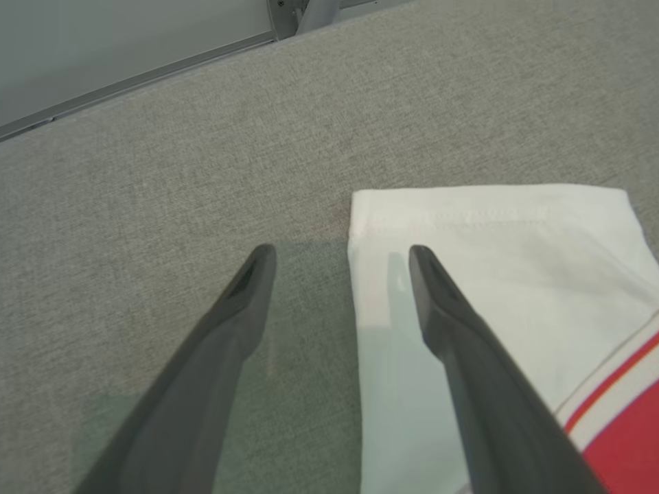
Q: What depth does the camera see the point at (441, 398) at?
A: Roughly 12.6 centimeters from the viewpoint.
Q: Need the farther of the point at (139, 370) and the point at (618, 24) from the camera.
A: The point at (618, 24) is further.
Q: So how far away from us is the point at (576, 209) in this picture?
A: The camera is 13.5 centimeters from the point at (576, 209).
